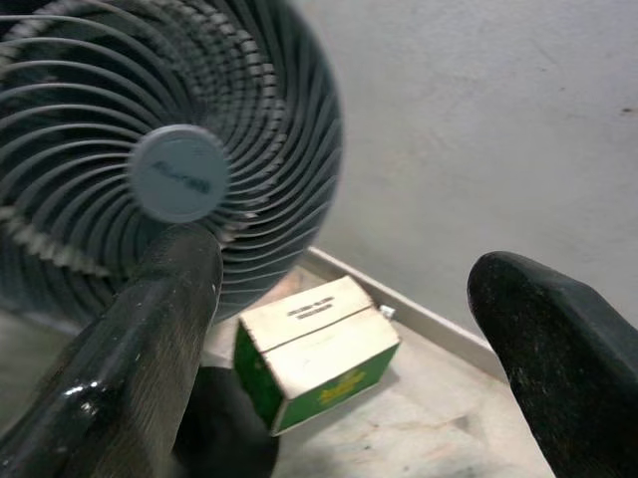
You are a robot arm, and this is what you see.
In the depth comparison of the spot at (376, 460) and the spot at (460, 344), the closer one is the spot at (376, 460).
